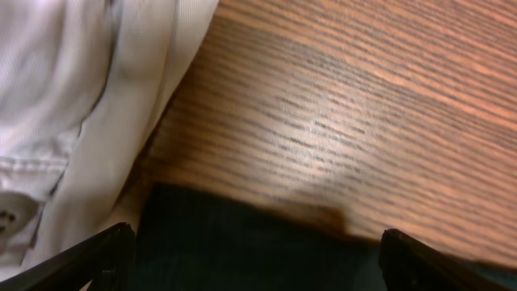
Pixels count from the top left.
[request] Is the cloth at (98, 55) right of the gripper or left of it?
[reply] left
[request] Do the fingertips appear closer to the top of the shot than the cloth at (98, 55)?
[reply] no
